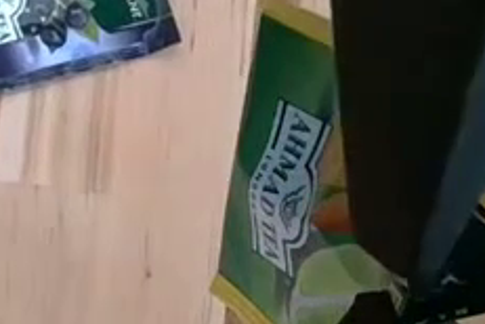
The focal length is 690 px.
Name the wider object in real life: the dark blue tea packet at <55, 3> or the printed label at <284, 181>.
The dark blue tea packet
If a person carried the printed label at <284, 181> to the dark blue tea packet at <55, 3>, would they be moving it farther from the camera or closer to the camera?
Farther
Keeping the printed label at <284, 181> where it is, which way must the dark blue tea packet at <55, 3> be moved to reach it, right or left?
Right
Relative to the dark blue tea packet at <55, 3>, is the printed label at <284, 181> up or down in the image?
Down
